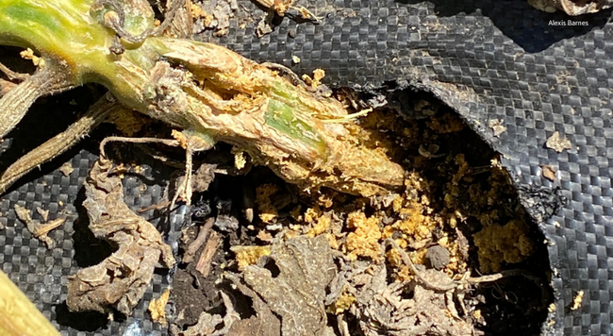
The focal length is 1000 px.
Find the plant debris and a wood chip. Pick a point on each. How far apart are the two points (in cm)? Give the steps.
Plant debris: pixel (128, 255), depth ~ 25.2 cm
Wood chip: pixel (38, 226), depth ~ 26.8 cm
Offset across the image ~ 2.8 cm
Depth offset = 26.8 - 25.2 = 1.6 cm
Distance = sqrt(offset across the image**2 + depth offset**2) = sqrt(2.8**2 + 1.6**2) = 3.2 cm
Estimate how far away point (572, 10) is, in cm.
23.5
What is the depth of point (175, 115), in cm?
24.0
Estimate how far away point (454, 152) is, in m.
0.251
